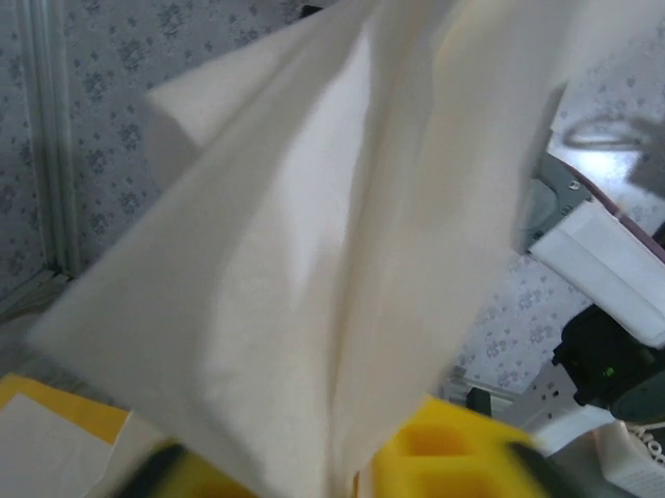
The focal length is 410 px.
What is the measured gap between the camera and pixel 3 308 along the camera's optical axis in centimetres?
68.8

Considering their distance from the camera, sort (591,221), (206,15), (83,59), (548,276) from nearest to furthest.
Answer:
(591,221), (206,15), (83,59), (548,276)

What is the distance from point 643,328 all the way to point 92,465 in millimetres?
590

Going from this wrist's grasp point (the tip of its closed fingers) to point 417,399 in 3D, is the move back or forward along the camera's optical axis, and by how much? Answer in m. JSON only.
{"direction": "back", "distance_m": 0.018}

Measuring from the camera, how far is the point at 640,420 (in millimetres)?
362

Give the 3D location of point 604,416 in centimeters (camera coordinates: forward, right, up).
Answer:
(38.2, 25.2, -15.8)

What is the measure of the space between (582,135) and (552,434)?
41.9 centimetres

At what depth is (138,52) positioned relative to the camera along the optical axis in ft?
2.00

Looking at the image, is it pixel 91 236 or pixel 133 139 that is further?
pixel 91 236

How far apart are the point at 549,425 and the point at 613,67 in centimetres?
47.0

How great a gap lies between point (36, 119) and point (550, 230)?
0.76m

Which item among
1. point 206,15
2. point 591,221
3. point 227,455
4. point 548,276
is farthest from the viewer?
point 548,276

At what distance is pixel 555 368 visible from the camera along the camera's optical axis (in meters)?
0.42

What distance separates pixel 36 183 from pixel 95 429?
0.45 m

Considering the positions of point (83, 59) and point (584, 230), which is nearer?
point (584, 230)

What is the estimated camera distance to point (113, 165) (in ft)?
2.33

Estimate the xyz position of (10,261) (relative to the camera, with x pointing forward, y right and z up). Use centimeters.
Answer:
(70.7, -57.3, -2.2)

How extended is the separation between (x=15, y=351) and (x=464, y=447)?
77.0cm

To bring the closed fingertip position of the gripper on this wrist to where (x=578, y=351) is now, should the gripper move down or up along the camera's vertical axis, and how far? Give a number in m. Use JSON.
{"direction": "down", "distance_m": 0.064}

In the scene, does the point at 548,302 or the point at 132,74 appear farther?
the point at 548,302

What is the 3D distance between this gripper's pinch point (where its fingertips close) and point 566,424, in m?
0.40

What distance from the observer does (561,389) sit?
1.320 ft

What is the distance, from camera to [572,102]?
0.57 metres

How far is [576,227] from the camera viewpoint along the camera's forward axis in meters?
0.27

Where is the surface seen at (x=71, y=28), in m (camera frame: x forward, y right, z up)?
(0.602, -0.398, 0.331)

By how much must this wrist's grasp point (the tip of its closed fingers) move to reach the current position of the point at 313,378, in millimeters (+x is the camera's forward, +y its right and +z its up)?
(-26, -5, 14)

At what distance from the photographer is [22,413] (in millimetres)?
487
